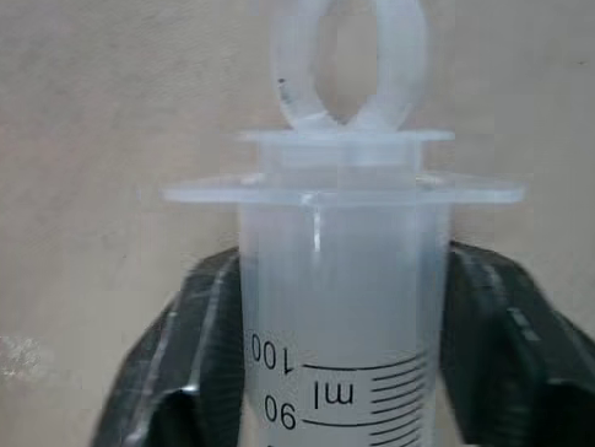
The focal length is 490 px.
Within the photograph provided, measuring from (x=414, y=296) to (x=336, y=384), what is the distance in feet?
0.064

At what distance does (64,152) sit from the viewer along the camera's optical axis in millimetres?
109

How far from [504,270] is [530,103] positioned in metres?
0.041

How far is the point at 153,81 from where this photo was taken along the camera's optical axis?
10.5cm

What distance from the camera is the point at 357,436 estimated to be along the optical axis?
3.33 inches

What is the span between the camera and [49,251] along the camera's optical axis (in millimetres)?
114

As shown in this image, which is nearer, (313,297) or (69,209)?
(313,297)

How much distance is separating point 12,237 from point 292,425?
79 mm

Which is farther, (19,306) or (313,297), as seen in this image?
(19,306)

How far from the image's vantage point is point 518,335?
66mm

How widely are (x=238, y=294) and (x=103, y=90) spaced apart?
0.185 ft

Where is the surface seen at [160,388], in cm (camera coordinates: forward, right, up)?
(6.2, -1.8, -2.1)

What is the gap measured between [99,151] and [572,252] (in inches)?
4.24

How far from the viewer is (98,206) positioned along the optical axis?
112mm

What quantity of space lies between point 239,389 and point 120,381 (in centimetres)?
2.5

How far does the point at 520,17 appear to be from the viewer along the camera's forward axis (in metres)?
0.098

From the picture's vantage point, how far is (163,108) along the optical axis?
0.349 ft

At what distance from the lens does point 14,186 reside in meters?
0.111

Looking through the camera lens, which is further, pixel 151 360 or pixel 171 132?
pixel 171 132

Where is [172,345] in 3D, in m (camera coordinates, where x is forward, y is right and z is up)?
(0.068, -0.018, -0.017)

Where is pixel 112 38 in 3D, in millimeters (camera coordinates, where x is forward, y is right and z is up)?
(104, -40, 39)
